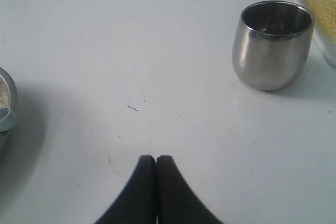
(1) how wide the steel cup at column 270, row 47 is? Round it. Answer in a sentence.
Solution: I'd put it at 3 inches.
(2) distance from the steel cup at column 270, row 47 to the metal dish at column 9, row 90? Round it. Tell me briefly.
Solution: Straight line: 10 inches.
